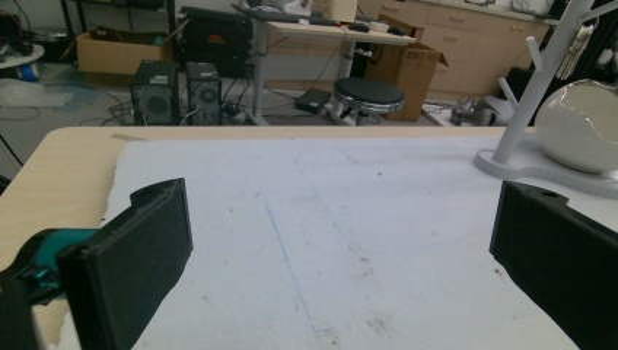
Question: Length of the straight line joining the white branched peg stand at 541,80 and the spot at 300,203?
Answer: around 0.314 meters

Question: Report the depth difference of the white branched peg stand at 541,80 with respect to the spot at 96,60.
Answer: around -1.662 meters

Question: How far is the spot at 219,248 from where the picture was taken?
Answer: around 0.240 meters

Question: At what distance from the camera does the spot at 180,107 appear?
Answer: around 1.534 meters

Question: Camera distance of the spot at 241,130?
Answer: around 0.459 meters

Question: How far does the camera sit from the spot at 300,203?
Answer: around 0.303 meters

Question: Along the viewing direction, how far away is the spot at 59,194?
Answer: around 0.293 meters

